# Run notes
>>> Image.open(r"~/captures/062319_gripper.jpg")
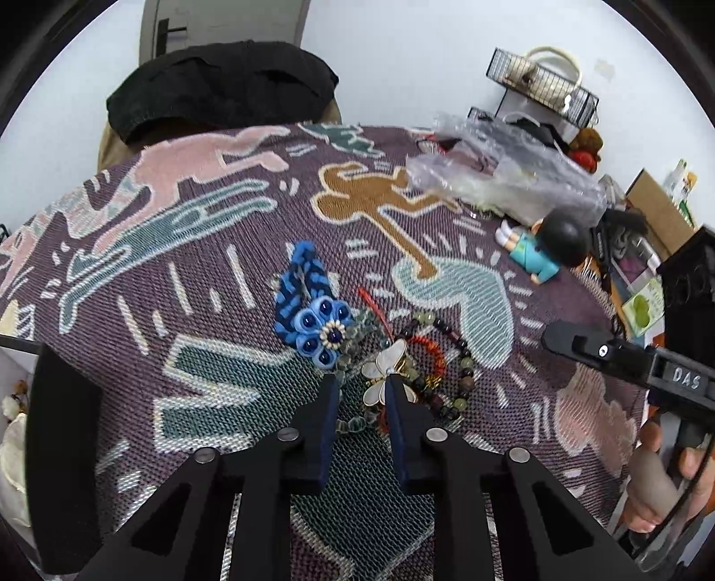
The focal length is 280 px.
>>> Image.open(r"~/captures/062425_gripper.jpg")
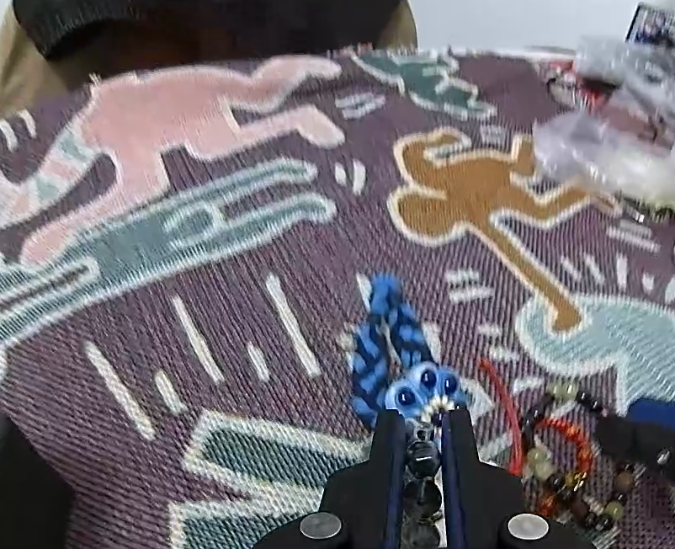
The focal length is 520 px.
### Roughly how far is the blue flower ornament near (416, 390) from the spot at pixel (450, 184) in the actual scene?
0.178 m

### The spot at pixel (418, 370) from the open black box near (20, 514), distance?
0.158 m

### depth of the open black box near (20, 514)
0.131 m

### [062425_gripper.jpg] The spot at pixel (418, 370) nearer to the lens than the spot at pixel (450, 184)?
yes

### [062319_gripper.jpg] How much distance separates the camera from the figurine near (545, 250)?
0.228 m

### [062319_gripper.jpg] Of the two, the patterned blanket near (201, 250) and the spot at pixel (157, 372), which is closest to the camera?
the spot at pixel (157, 372)

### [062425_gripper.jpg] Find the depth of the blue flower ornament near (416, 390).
0.197 m

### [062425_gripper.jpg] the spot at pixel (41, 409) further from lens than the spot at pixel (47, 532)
yes

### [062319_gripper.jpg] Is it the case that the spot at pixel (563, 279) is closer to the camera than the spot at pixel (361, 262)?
no

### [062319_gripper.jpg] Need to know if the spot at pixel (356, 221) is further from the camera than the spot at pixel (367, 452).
yes

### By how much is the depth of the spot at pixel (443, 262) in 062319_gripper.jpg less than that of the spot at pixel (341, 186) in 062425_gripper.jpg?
0.092 m

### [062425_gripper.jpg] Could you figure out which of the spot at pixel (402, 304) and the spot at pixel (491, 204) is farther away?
the spot at pixel (491, 204)

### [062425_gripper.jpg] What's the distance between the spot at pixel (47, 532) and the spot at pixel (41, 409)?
0.066 m

